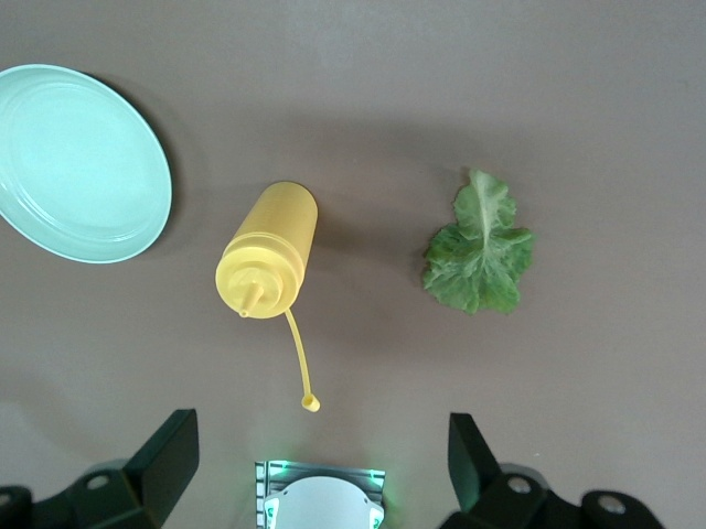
versus the yellow squeeze bottle located at (260, 269), is the mint-green plate located at (86, 182) farther or closer in camera depth?
farther

Judging by depth from the camera, is the lettuce located at (479, 256) closer or farther than the yellow squeeze bottle located at (260, 269)?
farther

The mint-green plate located at (86, 182) won't move. To reach it, does the yellow squeeze bottle located at (260, 269) go up or down in the image?
up

Would the gripper, opening to 7.4 cm, be too small for the lettuce located at (479, 256)? Return a boolean.
true

Relative position in the image: is the yellow squeeze bottle located at (260, 269) right or left of the mint-green plate located at (86, 182)?
right

Would a person carrying the lettuce located at (479, 256) over to the mint-green plate located at (86, 182) have to move it toward the right or the left side of the photo?
left

